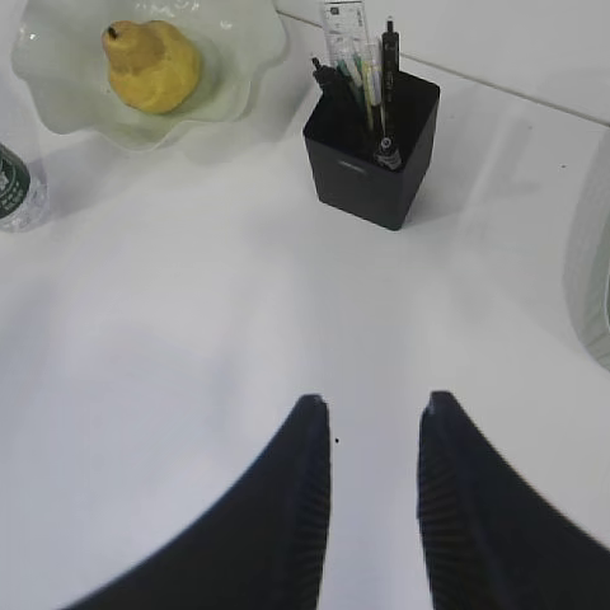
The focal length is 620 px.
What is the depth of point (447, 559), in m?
0.092
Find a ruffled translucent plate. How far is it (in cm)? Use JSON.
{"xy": [238, 34], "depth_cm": 56.3}
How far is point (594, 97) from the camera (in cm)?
54.2
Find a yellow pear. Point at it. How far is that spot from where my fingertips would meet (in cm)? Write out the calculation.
Where the fingertips would meet: pixel (370, 411), depth ~ 12.1 cm
Yellow pear: pixel (155, 64), depth ~ 49.7 cm
Forward = object depth - fingertip depth = 49.7 - 12.1 = 37.6 cm
Right of the fingertips ~ -17.4 cm
Down from the fingertips ~ -19.7 cm
Total distance = sqrt(forward**2 + right**2 + down**2) = sqrt(37.6**2 + (-17.4)**2 + (-19.7)**2) = 45.9 cm
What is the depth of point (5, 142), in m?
0.547
